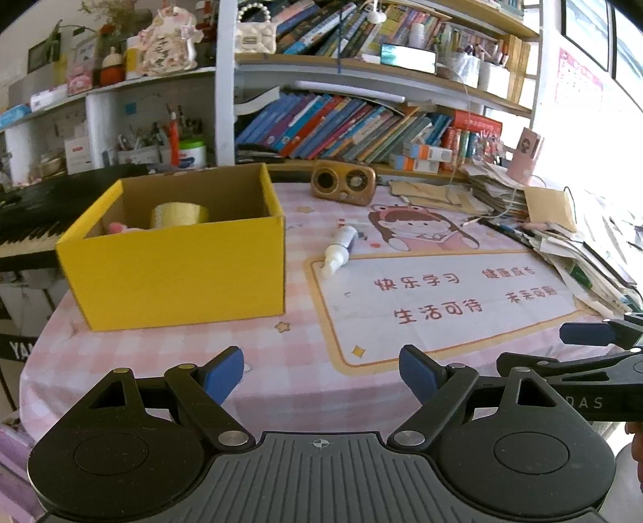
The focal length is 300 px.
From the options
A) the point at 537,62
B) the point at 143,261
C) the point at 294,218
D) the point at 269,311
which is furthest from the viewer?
the point at 537,62

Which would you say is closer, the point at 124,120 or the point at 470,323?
the point at 470,323

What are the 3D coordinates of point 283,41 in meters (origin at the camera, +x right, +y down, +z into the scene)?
(-0.097, -0.587, 0.572)

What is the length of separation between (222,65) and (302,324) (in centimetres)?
60.5

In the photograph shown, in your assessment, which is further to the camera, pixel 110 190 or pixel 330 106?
pixel 330 106

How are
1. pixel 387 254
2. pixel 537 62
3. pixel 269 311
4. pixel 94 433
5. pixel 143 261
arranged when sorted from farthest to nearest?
1. pixel 537 62
2. pixel 387 254
3. pixel 269 311
4. pixel 143 261
5. pixel 94 433

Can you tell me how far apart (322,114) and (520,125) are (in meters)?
0.716

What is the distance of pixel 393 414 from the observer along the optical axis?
0.294 meters

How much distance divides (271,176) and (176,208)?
17.08 inches

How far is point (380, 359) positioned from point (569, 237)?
1.949ft

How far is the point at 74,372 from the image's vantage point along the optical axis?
8.72 inches

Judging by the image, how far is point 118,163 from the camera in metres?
0.715

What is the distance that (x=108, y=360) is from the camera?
0.245 m

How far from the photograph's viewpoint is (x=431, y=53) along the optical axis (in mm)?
589

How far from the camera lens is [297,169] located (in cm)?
73.3

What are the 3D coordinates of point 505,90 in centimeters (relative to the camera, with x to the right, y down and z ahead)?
(55.0, -56.5, 65.0)

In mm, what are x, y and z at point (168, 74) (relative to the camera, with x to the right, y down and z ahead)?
(-365, -482, 520)

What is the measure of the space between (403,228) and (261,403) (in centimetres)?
41.6

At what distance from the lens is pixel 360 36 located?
1.984 feet

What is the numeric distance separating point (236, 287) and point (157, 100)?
2.897 feet

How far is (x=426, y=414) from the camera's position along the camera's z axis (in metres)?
0.068

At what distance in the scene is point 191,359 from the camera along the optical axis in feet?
0.868

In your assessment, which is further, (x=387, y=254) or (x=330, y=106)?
(x=330, y=106)
